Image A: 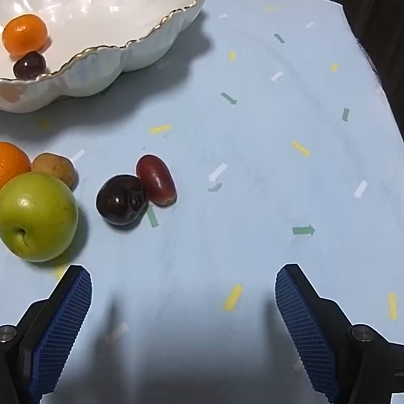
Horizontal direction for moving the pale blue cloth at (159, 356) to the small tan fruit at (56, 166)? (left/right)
left

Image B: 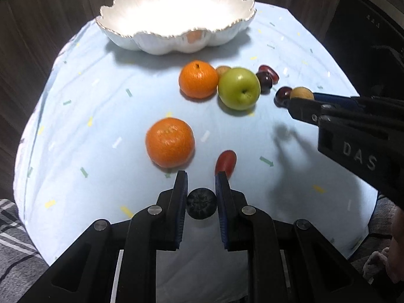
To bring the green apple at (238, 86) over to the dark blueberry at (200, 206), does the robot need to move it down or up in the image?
down

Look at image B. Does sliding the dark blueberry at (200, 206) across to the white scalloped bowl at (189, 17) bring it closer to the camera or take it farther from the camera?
farther

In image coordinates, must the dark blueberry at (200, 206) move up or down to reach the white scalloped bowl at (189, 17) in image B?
up

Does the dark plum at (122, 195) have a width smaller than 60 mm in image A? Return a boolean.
true

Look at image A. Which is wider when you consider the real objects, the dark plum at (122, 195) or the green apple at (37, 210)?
green apple

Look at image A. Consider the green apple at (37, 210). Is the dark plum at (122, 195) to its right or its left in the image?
right

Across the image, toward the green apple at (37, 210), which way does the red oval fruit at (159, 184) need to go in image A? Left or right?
left

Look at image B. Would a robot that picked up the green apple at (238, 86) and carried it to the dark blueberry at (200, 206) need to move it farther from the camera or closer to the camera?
closer

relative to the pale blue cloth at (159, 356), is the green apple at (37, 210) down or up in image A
up

